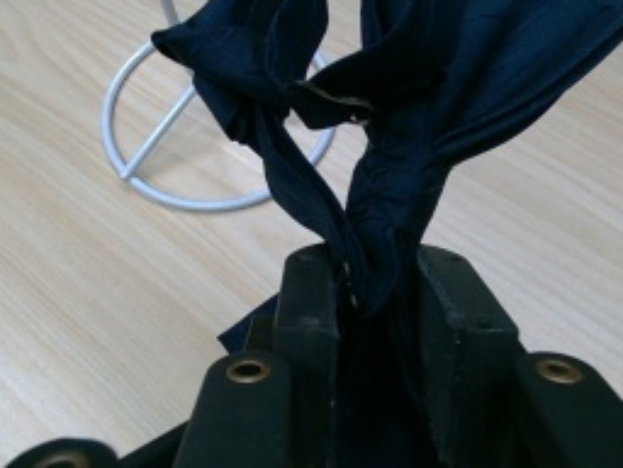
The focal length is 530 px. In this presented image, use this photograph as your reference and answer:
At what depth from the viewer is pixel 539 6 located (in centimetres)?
8.8

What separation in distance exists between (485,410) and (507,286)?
0.199m

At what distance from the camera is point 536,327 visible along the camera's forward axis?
25.1cm

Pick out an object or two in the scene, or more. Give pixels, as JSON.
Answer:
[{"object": "bow tie", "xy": [395, 98]}]

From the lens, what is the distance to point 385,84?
93 mm

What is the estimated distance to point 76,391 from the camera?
24.8 centimetres

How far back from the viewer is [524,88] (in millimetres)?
89

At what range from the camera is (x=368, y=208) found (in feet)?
0.317

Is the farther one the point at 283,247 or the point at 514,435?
the point at 283,247

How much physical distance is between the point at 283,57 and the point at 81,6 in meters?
0.320

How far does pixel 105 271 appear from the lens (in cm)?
27.3

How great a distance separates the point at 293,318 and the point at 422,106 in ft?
0.143

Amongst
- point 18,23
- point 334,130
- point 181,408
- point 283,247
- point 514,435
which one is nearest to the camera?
point 514,435

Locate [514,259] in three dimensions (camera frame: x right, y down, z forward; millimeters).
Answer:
(103, 13, 266)

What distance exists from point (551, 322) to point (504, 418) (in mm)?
200

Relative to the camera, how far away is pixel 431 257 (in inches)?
3.75

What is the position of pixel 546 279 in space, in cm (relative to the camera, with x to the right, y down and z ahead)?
(11.8, 2.3, 26.1)

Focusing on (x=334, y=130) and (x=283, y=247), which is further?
(x=334, y=130)
